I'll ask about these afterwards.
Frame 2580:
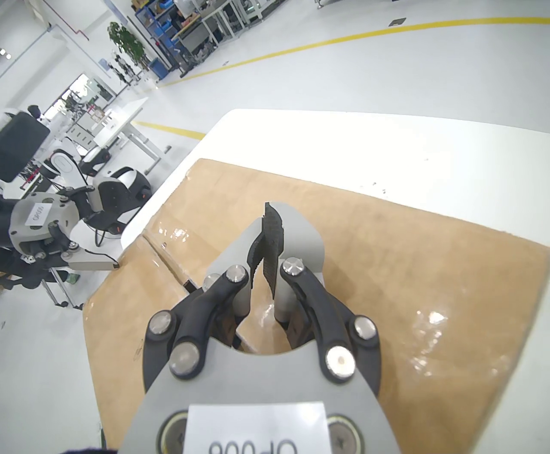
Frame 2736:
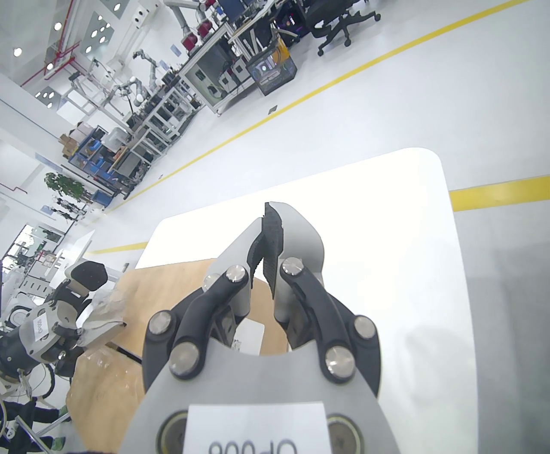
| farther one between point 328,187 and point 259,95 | point 259,95 |
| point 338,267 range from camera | 31.0 cm |
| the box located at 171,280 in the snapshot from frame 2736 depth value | 27.1 cm |
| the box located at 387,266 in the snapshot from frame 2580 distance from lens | 9.9 cm |
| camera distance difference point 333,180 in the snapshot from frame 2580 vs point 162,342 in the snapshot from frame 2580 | 28.6 cm |
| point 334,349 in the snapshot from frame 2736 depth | 5.8 cm |
